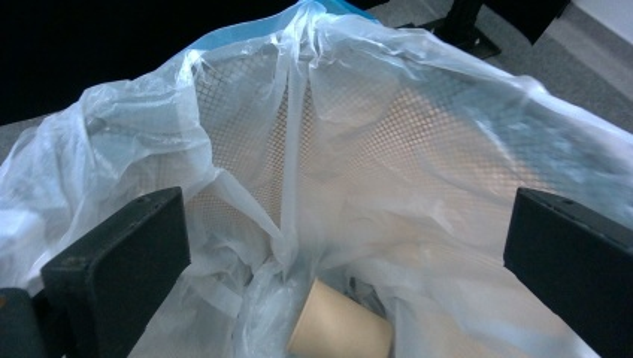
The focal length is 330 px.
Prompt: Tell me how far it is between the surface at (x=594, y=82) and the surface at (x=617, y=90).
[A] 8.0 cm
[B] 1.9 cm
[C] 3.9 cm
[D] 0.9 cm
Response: [A]

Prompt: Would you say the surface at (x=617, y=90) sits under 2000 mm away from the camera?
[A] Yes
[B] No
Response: [A]

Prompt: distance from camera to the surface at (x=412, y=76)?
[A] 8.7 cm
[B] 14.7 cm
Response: [B]

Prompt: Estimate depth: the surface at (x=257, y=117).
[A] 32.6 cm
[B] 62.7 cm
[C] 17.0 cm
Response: [C]

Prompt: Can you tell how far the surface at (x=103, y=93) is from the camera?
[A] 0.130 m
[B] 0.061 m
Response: [A]

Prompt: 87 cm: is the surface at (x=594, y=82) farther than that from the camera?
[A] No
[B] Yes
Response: [B]

